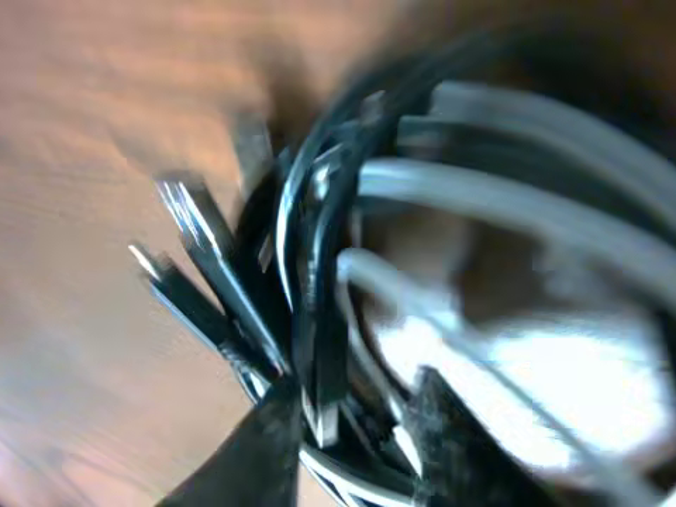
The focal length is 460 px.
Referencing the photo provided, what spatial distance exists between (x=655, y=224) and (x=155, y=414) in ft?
0.642

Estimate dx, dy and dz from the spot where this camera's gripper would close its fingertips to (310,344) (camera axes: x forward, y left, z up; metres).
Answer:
(0.006, 0.008, 0.015)

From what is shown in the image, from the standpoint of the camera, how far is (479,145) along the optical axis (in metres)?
0.077

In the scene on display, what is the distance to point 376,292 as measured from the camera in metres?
0.103

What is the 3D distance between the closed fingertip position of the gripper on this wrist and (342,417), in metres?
0.015

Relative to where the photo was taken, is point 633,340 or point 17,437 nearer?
point 633,340

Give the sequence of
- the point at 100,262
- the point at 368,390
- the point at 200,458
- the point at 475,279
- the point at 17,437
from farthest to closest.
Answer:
the point at 17,437 → the point at 200,458 → the point at 100,262 → the point at 368,390 → the point at 475,279

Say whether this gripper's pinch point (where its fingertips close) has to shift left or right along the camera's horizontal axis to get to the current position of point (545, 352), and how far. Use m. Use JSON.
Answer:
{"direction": "right", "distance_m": 0.040}

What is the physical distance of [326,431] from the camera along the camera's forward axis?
0.352 ft

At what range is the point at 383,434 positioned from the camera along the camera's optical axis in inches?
4.47

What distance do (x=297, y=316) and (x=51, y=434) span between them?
0.266 meters

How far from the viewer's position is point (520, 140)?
74mm

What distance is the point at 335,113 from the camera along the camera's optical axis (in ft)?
0.297

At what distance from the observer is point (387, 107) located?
8.1 centimetres

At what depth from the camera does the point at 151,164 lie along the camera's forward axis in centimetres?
12.9

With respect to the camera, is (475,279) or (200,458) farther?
(200,458)

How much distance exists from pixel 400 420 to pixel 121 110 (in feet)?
0.361

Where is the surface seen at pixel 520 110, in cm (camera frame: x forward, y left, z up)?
(7.3, -3.0, 2.3)

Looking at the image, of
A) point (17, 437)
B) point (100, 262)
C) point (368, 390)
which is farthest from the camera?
point (17, 437)

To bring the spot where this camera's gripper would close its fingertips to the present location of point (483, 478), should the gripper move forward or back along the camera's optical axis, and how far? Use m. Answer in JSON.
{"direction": "back", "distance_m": 0.039}

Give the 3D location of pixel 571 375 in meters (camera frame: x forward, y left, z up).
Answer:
(0.092, -0.047, -0.025)

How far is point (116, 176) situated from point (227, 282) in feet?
0.199

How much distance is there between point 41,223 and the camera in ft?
0.570

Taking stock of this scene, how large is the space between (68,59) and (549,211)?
130mm

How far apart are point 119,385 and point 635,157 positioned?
209 millimetres

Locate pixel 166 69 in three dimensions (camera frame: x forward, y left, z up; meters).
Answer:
(0.111, 0.041, 0.045)

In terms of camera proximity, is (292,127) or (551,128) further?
(292,127)
